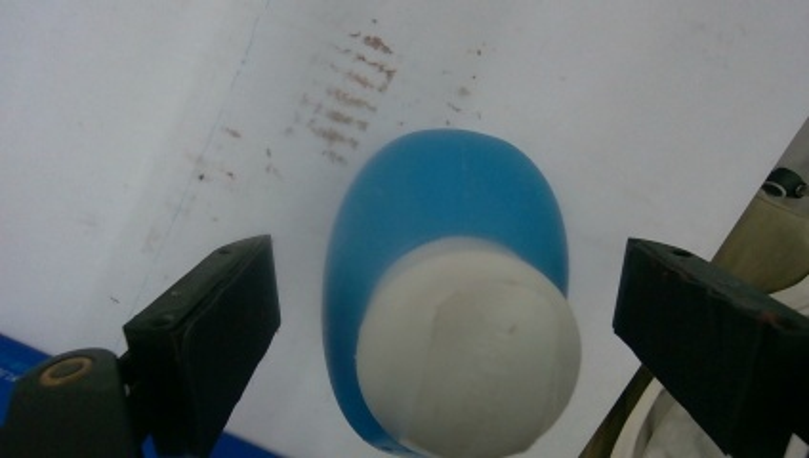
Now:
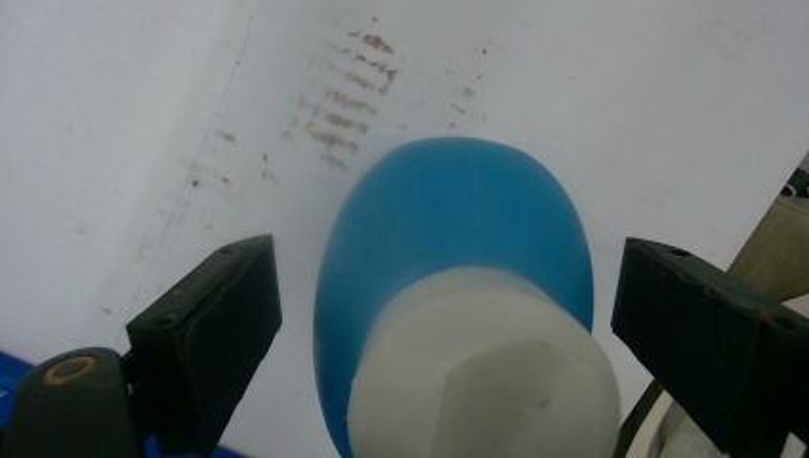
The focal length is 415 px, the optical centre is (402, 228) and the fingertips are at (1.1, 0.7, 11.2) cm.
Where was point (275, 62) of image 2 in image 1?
[279, 61]
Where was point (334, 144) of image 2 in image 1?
[335, 140]
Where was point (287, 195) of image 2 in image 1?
[290, 189]
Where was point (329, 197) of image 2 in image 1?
[330, 191]
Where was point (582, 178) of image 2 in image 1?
[572, 174]
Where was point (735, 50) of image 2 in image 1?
[717, 54]
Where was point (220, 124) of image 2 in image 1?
[226, 121]
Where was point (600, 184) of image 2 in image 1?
[588, 180]
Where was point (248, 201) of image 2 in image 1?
[253, 194]
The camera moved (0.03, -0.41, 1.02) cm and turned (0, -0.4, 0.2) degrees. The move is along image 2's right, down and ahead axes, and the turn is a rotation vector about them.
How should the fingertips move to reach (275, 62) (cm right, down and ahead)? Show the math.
Same point in image 1: (279, 61)
Lens distortion: small
Corrected for the turn = (279, 61) rotated by (0, 0.4, -0.2) degrees = (282, 62)
Shift in x = 282 - 275 = 7 px, too small to triangulate
Depth ≈ 21.9 cm
Right of the camera ≈ -6.8 cm
Down from the camera ≈ -8.9 cm
From the fingertips = (right, down, depth) - fingertips = (-6.8, -8.9, 21.9) - (1.1, 0.7, 11.2) = (-7.9, -9.6, 10.7) cm
Between the fingers? no
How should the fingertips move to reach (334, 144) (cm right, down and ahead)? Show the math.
Same point in image 1: (335, 140)
Lens distortion: small
Corrected for the turn = (335, 140) rotated by (0, 0.4, -0.2) degrees = (338, 140)
Shift in x = 338 - 334 = 4 px, too small to triangulate
Depth ≈ 22.7 cm
Right of the camera = (x - centre x) × depth / focal length = (334 - 402) × 22.7 / 415 = -3.7 cm
Down from the camera = (y - centre y) × depth / focal length = (144 - 228) × 22.7 / 415 = -4.6 cm
From the fingertips = (right, down, depth) - fingertips = (-3.7, -4.6, 22.7) - (1.1, 0.7, 11.2) = (-4.8, -5.3, 11.5) cm
Between the fingers? no
